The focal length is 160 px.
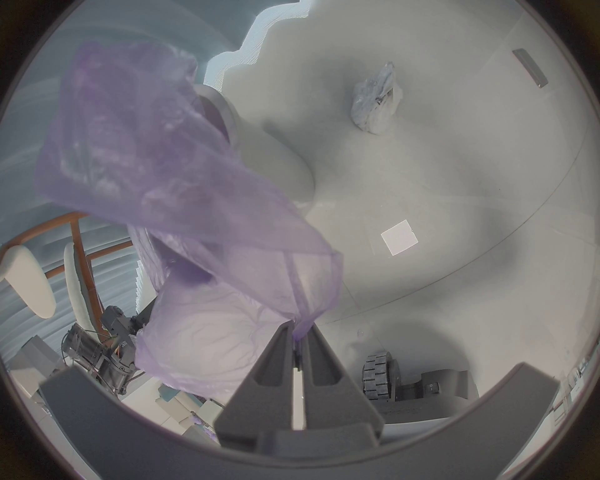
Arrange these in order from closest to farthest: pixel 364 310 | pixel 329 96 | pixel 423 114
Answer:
pixel 423 114 < pixel 329 96 < pixel 364 310

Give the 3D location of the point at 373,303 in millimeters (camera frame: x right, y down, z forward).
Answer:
(165, 139, 323)

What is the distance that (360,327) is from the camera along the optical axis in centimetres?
35.3

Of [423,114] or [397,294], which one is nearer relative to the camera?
[423,114]

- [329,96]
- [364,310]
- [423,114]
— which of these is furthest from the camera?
[364,310]

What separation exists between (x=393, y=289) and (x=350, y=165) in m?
0.262

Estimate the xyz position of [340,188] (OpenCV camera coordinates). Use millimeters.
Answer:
(79, -98, 294)

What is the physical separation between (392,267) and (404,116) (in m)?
0.281

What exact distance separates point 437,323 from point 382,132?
421 mm

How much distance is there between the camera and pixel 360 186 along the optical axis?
277mm

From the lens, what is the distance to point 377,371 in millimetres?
276

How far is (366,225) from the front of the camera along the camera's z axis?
0.950 feet

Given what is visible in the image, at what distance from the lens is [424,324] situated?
28.6 cm

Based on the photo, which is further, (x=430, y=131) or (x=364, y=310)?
(x=364, y=310)

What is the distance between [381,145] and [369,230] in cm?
15.8

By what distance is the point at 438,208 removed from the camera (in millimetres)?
227

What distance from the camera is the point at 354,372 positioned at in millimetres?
401

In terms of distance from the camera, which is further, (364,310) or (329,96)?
(364,310)

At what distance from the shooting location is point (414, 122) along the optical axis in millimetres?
205

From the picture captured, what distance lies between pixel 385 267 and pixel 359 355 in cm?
28.3

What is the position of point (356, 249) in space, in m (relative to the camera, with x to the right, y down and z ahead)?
(0.113, 0.018, 0.310)

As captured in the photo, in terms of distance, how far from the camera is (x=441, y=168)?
0.682 ft

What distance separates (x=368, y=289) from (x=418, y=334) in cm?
18.6
